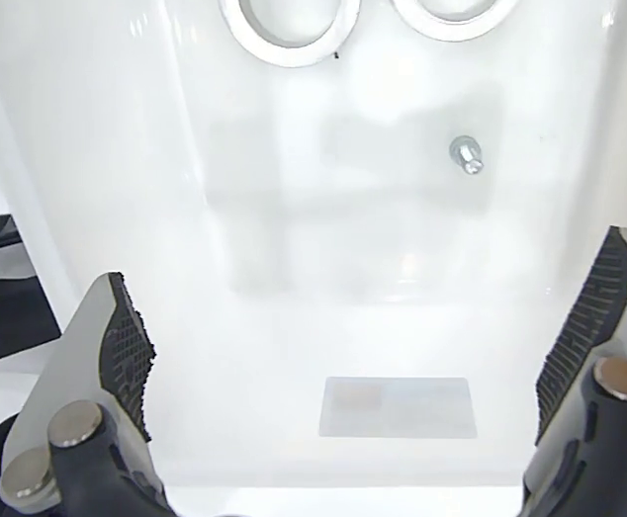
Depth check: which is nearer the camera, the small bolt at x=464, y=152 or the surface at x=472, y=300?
small bolt at x=464, y=152

